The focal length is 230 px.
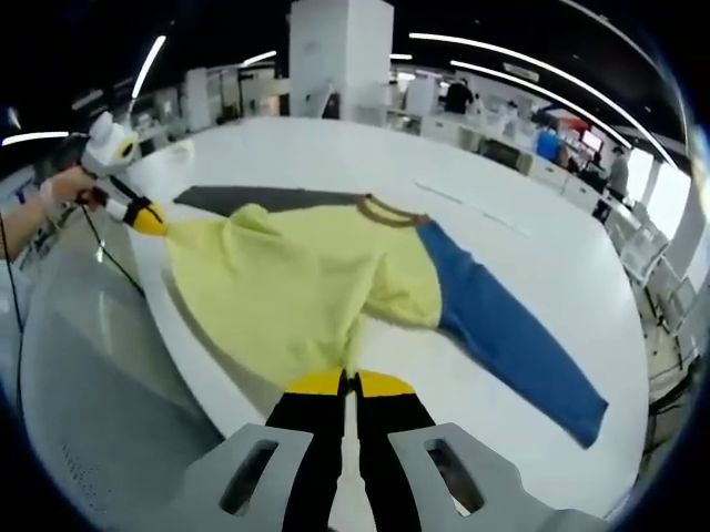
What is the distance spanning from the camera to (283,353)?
0.186 metres

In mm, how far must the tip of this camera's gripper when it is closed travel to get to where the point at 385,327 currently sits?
118

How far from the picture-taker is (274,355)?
0.609 ft

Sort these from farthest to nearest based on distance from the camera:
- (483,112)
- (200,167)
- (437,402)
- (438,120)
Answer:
(438,120) → (483,112) → (200,167) → (437,402)

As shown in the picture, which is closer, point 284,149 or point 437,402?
point 437,402

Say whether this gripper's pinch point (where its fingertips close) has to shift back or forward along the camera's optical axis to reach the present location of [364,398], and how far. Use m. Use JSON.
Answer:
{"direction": "back", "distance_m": 0.047}

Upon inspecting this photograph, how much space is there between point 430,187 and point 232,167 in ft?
1.867

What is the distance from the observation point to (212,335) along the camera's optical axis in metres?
0.209

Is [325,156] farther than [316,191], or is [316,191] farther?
[325,156]

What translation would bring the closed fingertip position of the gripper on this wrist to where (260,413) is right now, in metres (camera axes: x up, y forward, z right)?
(-0.075, 0.041, -0.092)

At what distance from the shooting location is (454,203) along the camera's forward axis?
0.471 meters

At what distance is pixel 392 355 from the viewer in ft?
0.719

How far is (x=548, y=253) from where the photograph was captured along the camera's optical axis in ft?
1.191

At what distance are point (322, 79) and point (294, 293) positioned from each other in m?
3.141

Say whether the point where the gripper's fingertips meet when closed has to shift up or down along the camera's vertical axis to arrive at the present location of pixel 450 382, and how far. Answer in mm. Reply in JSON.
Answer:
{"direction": "down", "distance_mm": 59}

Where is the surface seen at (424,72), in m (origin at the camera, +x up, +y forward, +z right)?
(4.104, 3.513, 1.547)

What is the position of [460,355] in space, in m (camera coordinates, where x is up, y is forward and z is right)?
(-0.094, 0.219, 0.117)

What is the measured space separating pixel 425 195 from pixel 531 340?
369 millimetres

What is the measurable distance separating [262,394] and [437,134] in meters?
2.506

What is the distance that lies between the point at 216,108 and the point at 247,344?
674.7 centimetres

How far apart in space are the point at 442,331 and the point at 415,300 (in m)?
0.048

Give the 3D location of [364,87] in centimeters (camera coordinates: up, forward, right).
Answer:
(228.2, 233.9, 17.1)

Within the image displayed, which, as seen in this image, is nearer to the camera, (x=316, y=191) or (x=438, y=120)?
(x=316, y=191)

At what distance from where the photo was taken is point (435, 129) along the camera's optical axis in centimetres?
196.3

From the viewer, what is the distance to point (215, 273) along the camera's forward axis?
25.5 cm

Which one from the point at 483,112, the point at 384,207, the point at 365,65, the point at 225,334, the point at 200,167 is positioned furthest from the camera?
the point at 365,65

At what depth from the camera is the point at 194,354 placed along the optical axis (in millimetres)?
201
